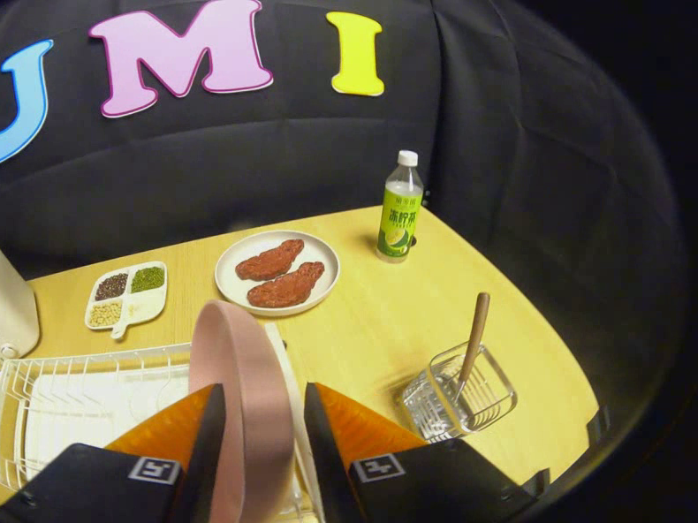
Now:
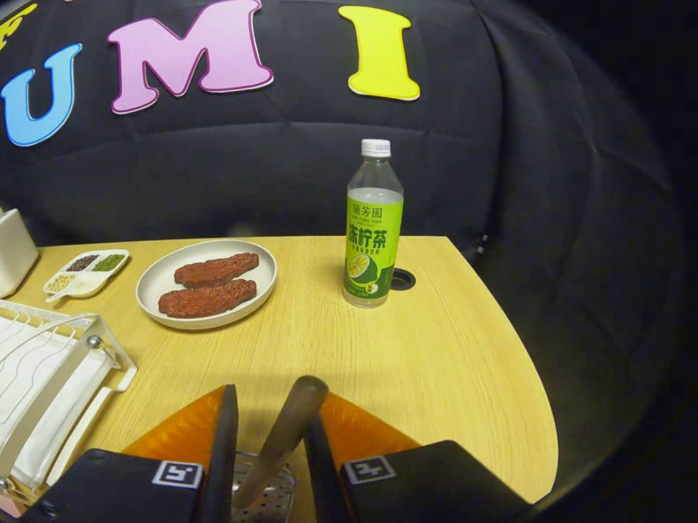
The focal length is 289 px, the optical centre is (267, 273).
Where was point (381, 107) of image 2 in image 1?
[354, 102]
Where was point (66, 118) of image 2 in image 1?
[39, 128]
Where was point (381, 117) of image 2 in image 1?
[355, 110]
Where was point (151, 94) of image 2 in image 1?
[149, 94]
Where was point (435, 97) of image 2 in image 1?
[393, 90]
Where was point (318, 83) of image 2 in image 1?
[308, 83]
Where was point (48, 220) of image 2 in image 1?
[22, 249]
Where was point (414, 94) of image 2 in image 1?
[380, 90]
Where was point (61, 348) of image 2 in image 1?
[179, 373]
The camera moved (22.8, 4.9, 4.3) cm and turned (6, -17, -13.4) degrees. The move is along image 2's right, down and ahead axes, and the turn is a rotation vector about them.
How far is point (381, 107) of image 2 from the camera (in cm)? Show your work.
Same point in image 1: (354, 102)
Lens distortion: too large to triangulate
Estimated depth: about 44.4 cm
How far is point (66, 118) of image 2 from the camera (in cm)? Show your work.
Same point in image 1: (39, 128)
Lens distortion: too large to triangulate
Estimated depth: about 44.9 cm
